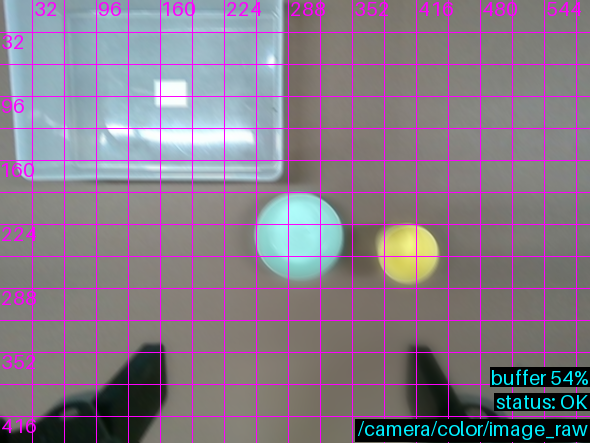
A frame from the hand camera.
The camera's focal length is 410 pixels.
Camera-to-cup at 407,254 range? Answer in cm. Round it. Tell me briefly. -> The cup at 407,254 sits 56 cm from the camera.
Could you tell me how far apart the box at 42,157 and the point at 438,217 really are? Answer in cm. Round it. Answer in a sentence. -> A straight line from the box at 42,157 to the point at 438,217 would be 54 cm long.
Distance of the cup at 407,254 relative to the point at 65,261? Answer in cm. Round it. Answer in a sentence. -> The cup at 407,254 lies at a distance from the point at 65,261 of about 50 cm.
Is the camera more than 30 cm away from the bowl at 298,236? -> yep
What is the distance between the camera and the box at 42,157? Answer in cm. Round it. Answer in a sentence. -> From where the picture was taken, the box at 42,157 is about 54 cm away.
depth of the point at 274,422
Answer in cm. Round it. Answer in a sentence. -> The range from the camera to the point at 274,422 is 63 cm.
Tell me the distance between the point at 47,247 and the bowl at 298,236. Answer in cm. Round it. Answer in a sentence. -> Measured point to point, the point at 47,247 and the bowl at 298,236 are 37 cm apart.
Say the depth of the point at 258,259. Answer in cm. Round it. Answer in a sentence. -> The image puts the point at 258,259 at a depth of 61 cm.
